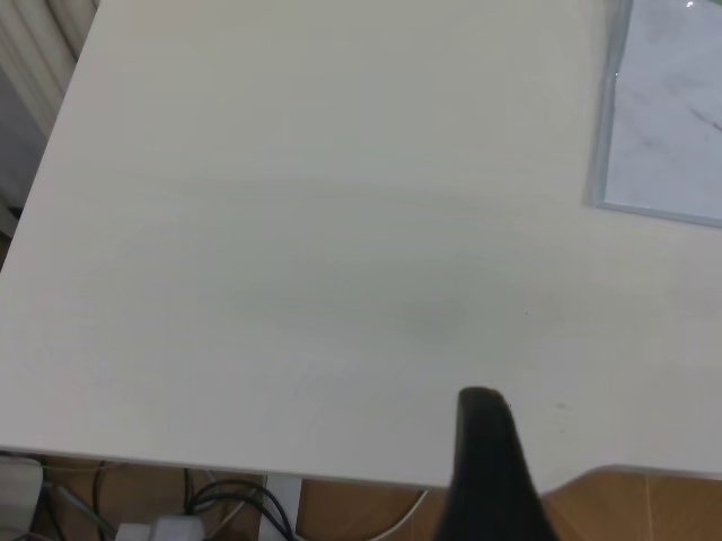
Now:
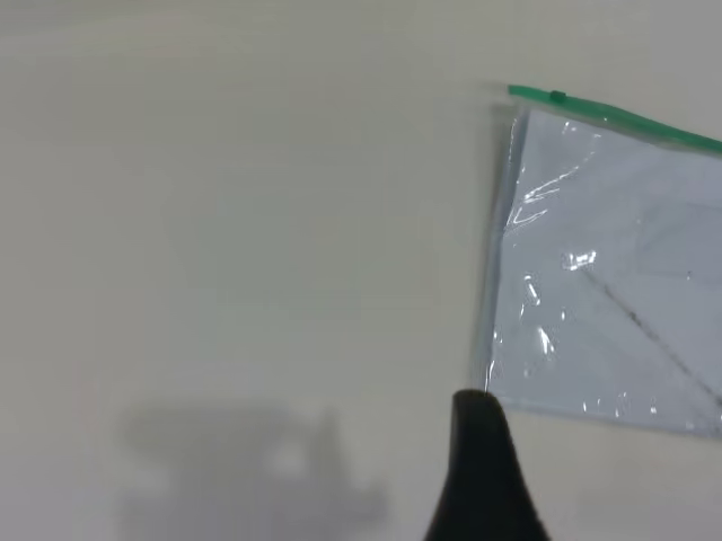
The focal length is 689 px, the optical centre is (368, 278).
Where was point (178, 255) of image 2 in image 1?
[337, 91]
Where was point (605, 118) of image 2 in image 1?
out of view
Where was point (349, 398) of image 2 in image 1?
[476, 196]
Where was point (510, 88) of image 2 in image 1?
out of view
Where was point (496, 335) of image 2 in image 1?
[611, 156]
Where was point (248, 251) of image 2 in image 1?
[393, 90]
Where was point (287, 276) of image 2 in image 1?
[424, 108]
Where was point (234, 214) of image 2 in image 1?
[382, 65]
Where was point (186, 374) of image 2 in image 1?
[340, 172]
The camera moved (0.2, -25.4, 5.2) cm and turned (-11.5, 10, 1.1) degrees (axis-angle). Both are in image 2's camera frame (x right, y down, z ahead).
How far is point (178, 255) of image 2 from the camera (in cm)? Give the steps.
Same point in image 1: (337, 91)
Lens distortion: small
Corrected for the turn = (337, 91) rotated by (11.5, -10, -1.1) degrees = (201, -74)
Parallax in y = -74 - 255 = -329 px
Pixels from centre = -74 - 278 = -352 px
Depth = (focal length × move down - pixels from centre × move ahead) / parallax = (689 × (-25.4) - (-352) × 5.2) / (-329) = (-17500.6 - (-1830.4)) / (-329) = -15670.2 / (-329) = 47.6 cm
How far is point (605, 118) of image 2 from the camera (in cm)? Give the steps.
Same point in image 1: out of view, so can't triangulate
Depth ≈ 55.3 cm
